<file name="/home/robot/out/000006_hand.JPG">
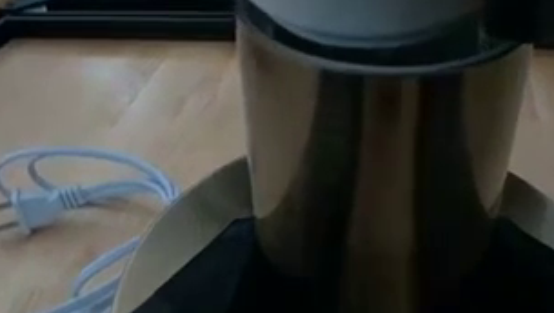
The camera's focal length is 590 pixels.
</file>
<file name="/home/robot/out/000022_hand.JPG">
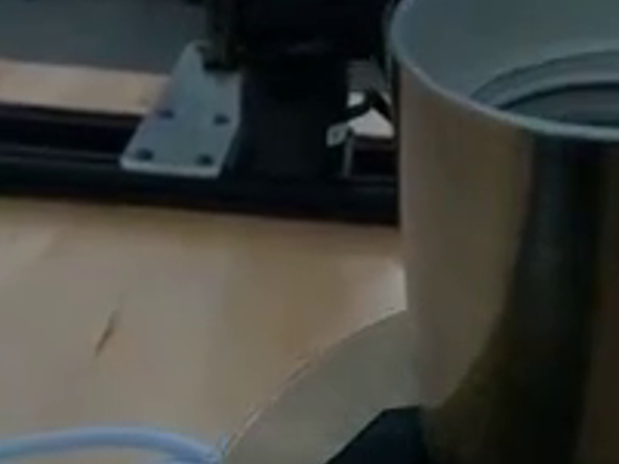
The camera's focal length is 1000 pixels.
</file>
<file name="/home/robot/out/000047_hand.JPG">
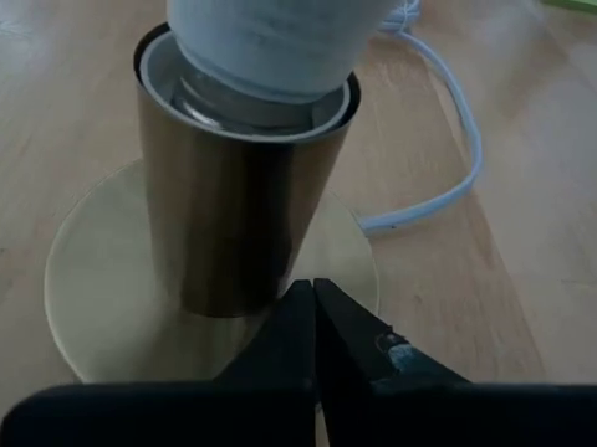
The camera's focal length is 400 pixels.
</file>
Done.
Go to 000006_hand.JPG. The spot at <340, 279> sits 8.2 cm from the camera.
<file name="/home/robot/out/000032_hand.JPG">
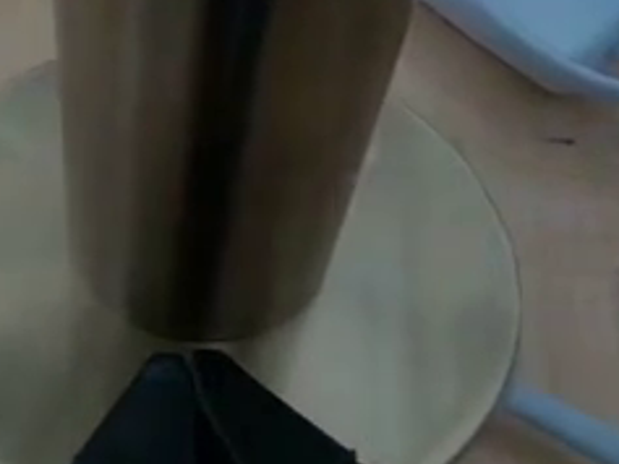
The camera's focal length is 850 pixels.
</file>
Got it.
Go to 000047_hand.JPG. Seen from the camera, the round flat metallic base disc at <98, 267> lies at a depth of 12.1 cm.
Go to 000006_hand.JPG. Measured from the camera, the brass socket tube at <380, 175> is 7.2 cm away.
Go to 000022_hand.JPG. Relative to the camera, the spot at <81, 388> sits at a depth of 41.5 cm.
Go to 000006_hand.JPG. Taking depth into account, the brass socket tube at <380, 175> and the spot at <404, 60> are 1.5 cm apart.
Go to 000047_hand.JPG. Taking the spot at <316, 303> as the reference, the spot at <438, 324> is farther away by 5.4 cm.
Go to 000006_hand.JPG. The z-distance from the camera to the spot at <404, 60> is 6.6 cm.
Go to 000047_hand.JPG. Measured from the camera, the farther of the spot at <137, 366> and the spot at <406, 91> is the spot at <406, 91>.
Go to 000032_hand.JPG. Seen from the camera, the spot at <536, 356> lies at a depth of 14.8 cm.
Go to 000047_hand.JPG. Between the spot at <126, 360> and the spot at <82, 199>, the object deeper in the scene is the spot at <82, 199>.
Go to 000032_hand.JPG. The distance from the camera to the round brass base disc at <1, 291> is 10.5 cm.
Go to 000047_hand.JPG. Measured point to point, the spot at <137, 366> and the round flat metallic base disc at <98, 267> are 3.5 cm apart.
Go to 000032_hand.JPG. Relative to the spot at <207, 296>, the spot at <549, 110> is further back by 9.7 cm.
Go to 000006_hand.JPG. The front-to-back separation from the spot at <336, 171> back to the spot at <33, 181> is 32.1 cm.
